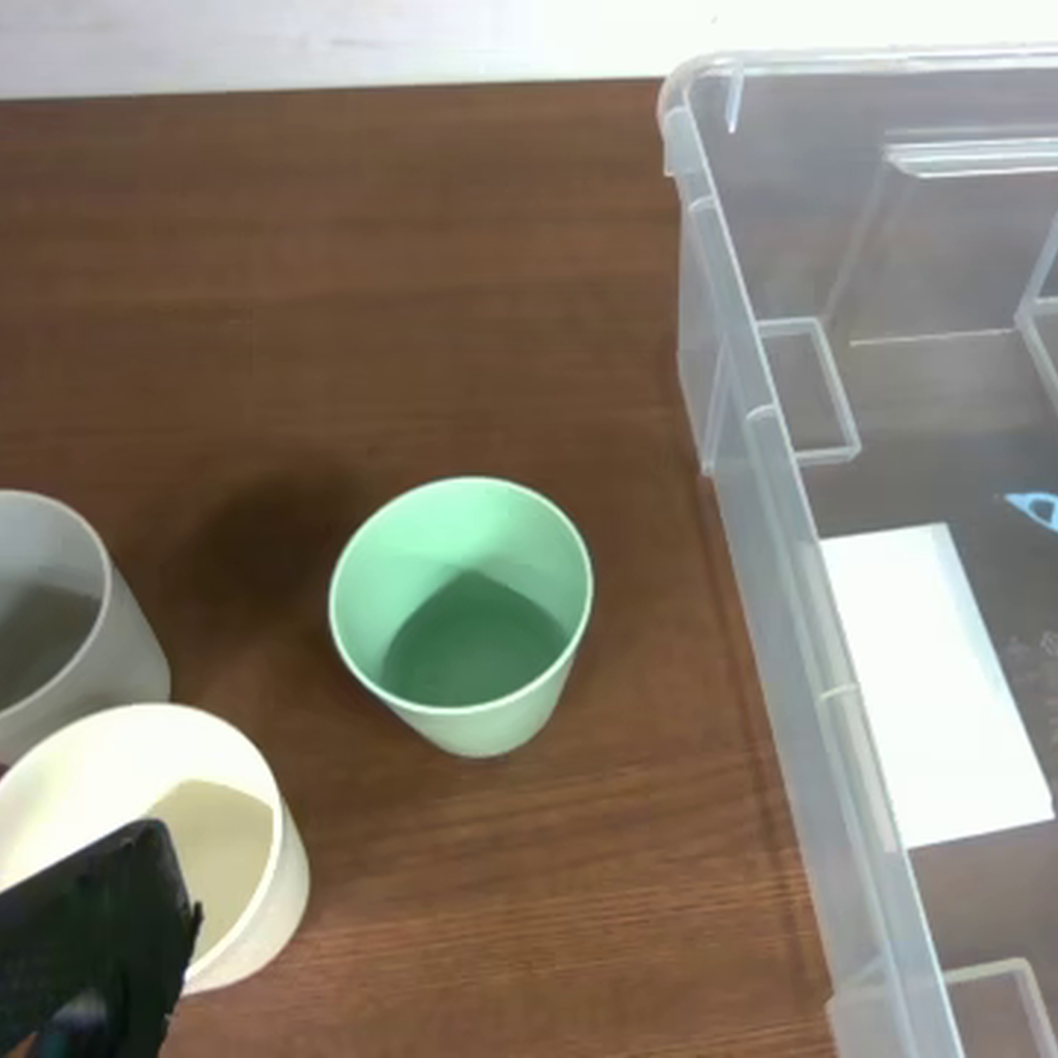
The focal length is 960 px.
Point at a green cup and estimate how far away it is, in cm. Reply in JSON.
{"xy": [462, 568], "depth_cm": 33.8}
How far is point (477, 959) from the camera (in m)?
0.31
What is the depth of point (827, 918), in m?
0.32
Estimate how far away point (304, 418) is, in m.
0.41
